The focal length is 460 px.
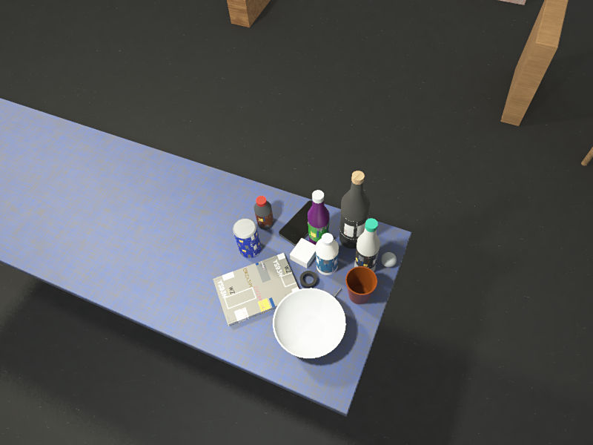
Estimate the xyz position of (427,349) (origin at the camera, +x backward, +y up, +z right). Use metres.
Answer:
(-1.924, -0.528, 0.543)

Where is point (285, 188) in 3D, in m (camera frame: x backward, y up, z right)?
(-2.407, 0.179, -0.060)

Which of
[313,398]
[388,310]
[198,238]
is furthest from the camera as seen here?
[388,310]

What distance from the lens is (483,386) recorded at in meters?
1.835

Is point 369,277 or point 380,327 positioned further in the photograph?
point 380,327

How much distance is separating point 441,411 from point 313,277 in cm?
91.1

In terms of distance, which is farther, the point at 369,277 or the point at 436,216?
the point at 436,216

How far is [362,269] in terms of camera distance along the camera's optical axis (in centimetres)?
123.8

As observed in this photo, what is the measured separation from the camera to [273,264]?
1.338 m

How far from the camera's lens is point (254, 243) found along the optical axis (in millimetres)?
1311

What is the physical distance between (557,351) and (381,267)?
3.514 ft

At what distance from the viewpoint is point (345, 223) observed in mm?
1267

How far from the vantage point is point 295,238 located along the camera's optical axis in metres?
1.387

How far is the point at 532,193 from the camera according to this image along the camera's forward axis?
7.571 ft

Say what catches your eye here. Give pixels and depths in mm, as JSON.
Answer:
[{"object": "phone", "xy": [296, 225], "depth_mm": 1411}, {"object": "bottle", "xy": [353, 212], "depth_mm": 1208}, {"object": "bowl", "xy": [309, 322], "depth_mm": 1249}]

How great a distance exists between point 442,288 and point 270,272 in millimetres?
1046

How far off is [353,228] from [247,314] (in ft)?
1.224

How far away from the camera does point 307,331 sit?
1.238 metres
